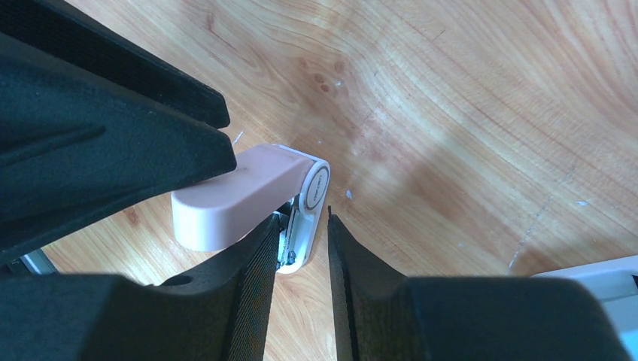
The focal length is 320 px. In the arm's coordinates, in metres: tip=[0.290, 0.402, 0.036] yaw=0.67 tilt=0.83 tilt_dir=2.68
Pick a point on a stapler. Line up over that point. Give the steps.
Stapler: at (277, 180)
Spot straight below the gripper: (304, 220)
Error right in the picture: about 0.005 m, ignoring height (the point only appears left of the landing spot because of the viewpoint)
Error up in the picture: about 0.023 m
Picture right, in the arm's axes = (cos(yaw), sin(yaw)) = (cos(0.67), sin(0.67)) = (0.784, 0.621)
Picture up, in the arm's axes = (-sin(yaw), cos(yaw)) = (-0.621, 0.784)
Move = error right * picture right + error up * picture up = 0.005 * (0.784, 0.621) + 0.023 * (-0.621, 0.784) = (-0.010, 0.021) m
Goal = tip + move = (0.290, 0.402) + (-0.010, 0.021) = (0.280, 0.423) m
Length of the move = sqrt((-0.010)^2 + 0.021^2) = 0.023 m
Already lined up (within 0.02 m)? 0.023 >= 0.02, so no
